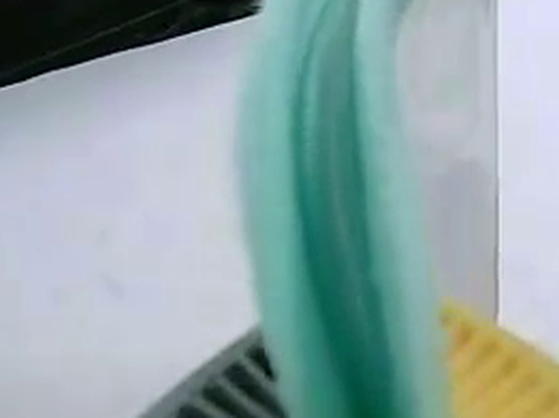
> How far is the surface at x=244, y=391 from where the picture was taken?
103 mm
> How far is the surface at x=48, y=50 from where the picture was taken?
639 mm
> How far is the surface at x=107, y=393 from where the picture was taken?
339 mm
> How far is the surface at x=222, y=299 from where the picture was taken?
366 mm
> How far is the surface at x=65, y=320 from where the picture was taken?
366 mm
